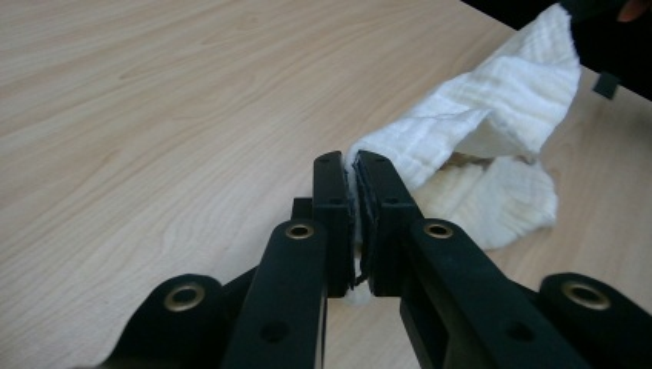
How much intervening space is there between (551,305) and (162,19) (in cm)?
36.0

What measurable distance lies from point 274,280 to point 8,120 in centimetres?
26.7

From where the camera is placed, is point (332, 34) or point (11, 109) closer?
point (11, 109)

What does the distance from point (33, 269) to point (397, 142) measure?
19.6cm

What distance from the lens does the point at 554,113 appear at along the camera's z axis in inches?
6.62

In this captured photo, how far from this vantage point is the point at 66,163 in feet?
0.693

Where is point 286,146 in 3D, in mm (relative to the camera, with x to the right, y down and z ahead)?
(-29, -28, 244)

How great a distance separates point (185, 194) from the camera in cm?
21.1

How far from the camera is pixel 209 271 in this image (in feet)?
0.611

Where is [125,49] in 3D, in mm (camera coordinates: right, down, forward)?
(-168, -113, 278)

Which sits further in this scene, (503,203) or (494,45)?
(494,45)

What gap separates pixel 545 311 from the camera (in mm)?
59

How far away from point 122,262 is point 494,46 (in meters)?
0.402

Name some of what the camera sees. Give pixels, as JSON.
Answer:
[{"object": "white fabric", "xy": [494, 125]}]

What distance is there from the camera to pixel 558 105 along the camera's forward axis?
168 mm

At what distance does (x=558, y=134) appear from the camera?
29.8cm

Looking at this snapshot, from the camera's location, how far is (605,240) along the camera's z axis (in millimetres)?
239

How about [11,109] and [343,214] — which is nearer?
[343,214]
